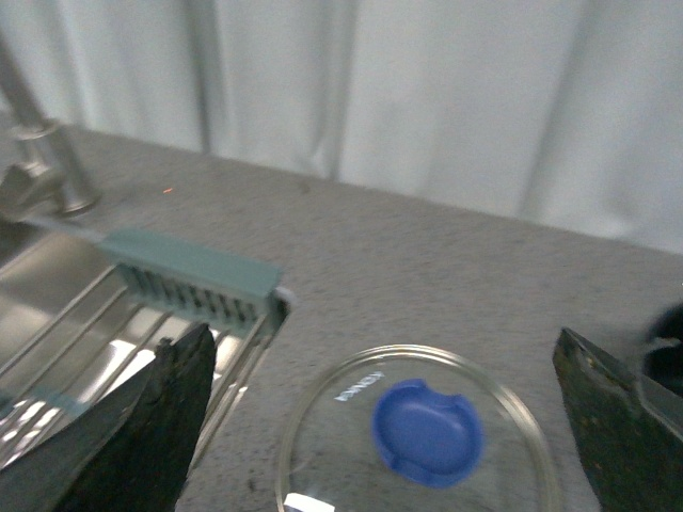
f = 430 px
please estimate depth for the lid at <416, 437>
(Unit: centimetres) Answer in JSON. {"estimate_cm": 22.9}
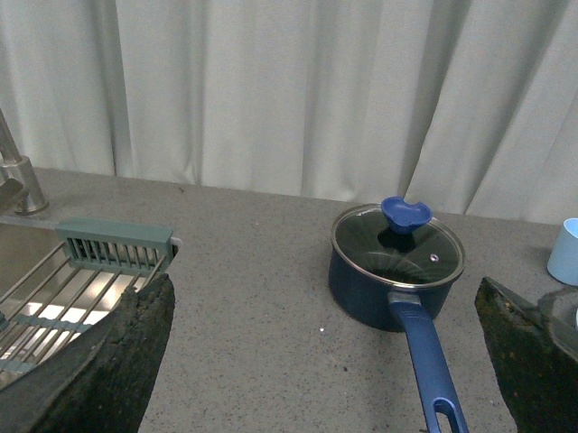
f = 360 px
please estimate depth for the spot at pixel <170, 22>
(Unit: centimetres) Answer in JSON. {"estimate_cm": 56.9}
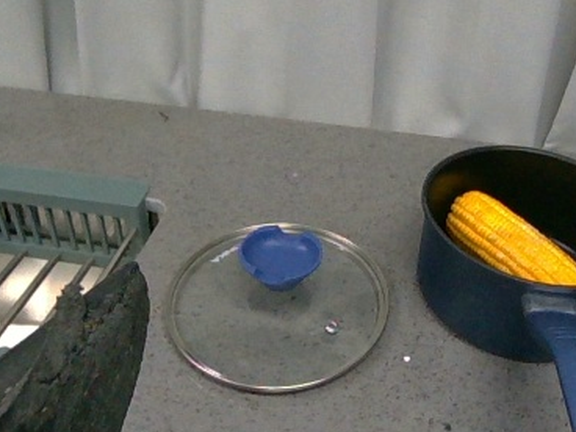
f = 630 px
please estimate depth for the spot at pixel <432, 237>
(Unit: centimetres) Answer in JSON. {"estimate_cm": 45.0}
